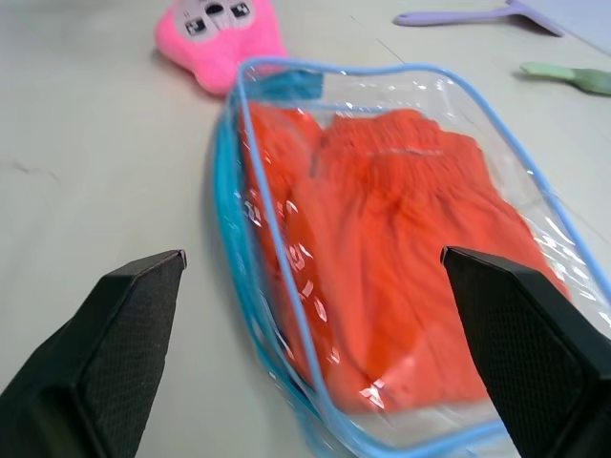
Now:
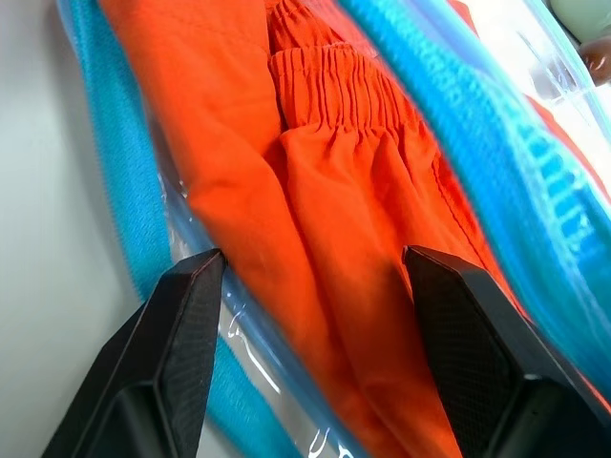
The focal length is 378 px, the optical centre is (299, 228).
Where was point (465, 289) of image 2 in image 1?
on the gripper
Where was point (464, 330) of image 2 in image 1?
on the gripper
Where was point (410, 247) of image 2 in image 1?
on the gripper
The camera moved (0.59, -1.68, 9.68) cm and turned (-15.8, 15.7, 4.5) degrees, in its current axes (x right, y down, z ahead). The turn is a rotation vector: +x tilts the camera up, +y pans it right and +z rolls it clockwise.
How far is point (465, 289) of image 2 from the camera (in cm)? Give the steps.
Match in image 1: it moves with the camera, so can't triangulate
Estimated depth ≈ 7.0 cm
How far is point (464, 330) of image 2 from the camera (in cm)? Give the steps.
Match in image 1: it moves with the camera, so can't triangulate
Estimated depth ≈ 7.0 cm
